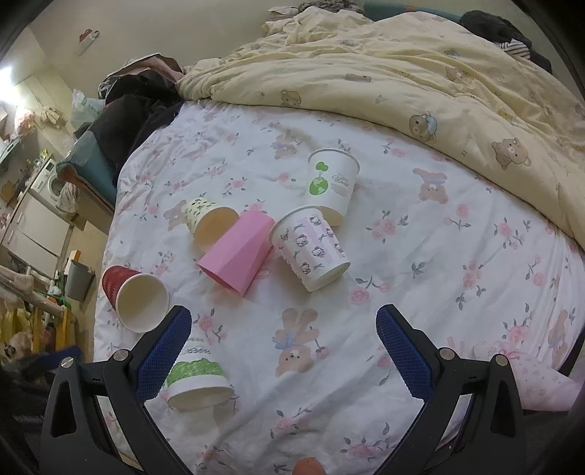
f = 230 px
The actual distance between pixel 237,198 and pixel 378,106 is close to 11.3 in.
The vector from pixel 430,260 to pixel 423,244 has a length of 0.8 in.
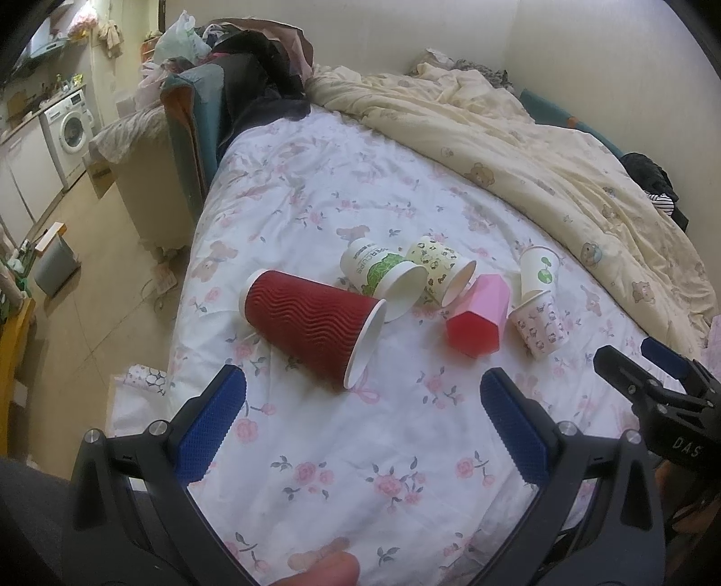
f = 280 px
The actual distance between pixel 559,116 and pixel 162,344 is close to 76.1 in.
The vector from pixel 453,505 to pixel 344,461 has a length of 4.4 in.
